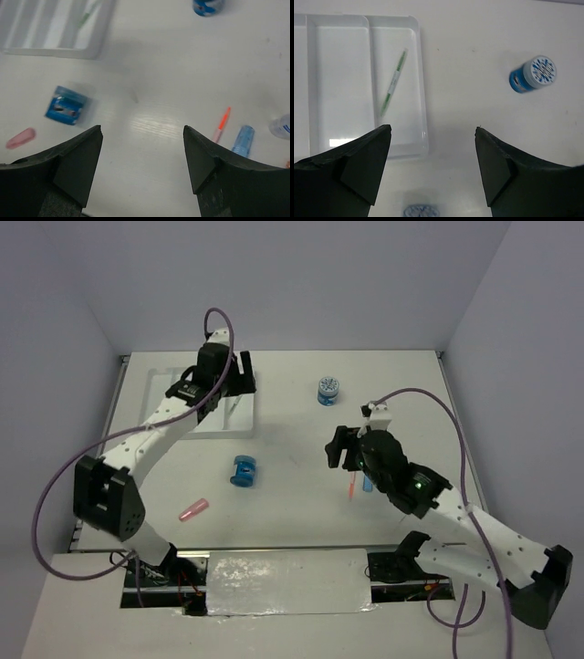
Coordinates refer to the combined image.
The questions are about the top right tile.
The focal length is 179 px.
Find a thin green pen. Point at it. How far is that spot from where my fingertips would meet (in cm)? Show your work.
Where the fingertips would meet: at (431, 130), depth ≈ 14.9 cm
Thin green pen: at (393, 81), depth ≈ 35.1 cm
Forward = object depth - fingertip depth = 35.1 - 14.9 = 20.2 cm
Right of the fingertips ≈ -8.3 cm
Down from the fingertips ≈ -7.3 cm
Straight-line distance = sqrt(forward^2 + right^2 + down^2) = sqrt(20.2^2 + (-8.3)^2 + (-7.3)^2) = 23.0 cm
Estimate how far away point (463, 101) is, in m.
0.38
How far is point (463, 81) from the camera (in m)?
0.39
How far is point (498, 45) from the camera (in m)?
0.42
